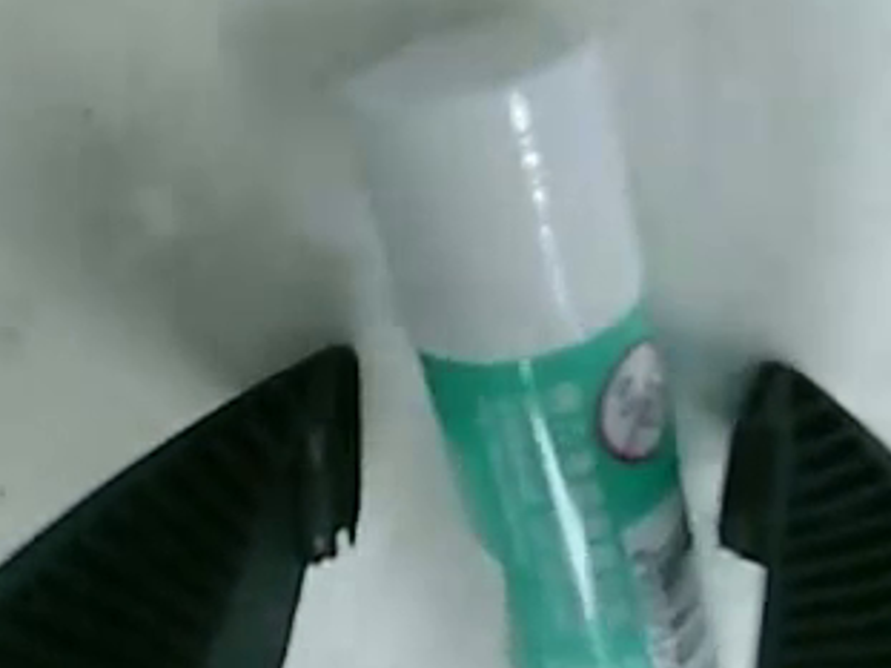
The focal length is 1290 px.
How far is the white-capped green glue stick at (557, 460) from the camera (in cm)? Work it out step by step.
True size ≈ 2.0 cm
Endpoints: (458, 482), (677, 434)
Size in pixels = √((677 − 458)² + (482 − 434)²) = 224 px
Depth = focal length × true size / size in pixels = 1290 × 2.0 / 224 = 11.5 cm
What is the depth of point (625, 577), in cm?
11.5
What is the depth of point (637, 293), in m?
0.110
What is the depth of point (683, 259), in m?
0.131
